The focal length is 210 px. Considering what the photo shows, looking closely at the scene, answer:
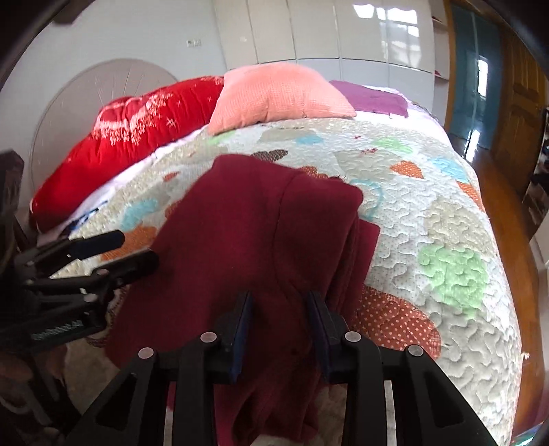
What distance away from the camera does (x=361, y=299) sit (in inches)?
6.59

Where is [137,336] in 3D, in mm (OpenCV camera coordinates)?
(-105, 70, 125)

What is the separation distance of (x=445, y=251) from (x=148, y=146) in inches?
30.35

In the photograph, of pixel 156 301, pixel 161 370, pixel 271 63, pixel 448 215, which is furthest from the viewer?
pixel 271 63

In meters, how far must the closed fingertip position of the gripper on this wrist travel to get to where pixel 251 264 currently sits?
0.03

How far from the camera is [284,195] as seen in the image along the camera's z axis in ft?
0.62

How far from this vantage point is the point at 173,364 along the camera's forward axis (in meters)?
0.06

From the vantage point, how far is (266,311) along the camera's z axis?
119 millimetres

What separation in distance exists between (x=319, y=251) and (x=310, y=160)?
10.28 inches

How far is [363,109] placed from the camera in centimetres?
56.9

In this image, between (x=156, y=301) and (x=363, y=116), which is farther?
(x=363, y=116)

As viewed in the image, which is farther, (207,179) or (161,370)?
(207,179)

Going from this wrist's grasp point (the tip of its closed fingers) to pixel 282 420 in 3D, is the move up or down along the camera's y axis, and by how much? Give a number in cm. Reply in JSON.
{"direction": "down", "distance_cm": 6.8}

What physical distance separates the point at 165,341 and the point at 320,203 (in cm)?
16.0

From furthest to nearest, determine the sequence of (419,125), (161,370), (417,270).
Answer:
1. (419,125)
2. (417,270)
3. (161,370)

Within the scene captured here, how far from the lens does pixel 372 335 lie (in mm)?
144

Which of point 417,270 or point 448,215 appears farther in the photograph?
point 448,215

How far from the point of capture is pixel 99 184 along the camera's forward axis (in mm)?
481

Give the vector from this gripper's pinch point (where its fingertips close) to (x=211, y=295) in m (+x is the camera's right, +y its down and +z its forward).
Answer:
(-0.045, -0.002, 0.007)

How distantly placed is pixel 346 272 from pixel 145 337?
15.7 cm

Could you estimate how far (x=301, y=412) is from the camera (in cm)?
9.4

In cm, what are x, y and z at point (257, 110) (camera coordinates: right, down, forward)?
(-4.8, -35.8, 48.7)

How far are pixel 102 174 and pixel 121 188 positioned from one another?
0.399 feet

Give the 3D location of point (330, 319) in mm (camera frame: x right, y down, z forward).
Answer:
(24, 34, 88)

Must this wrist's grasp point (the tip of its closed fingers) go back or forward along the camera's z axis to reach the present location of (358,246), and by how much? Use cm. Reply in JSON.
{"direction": "forward", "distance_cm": 5.0}

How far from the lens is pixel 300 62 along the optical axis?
56.56 inches

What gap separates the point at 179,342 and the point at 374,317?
149 mm
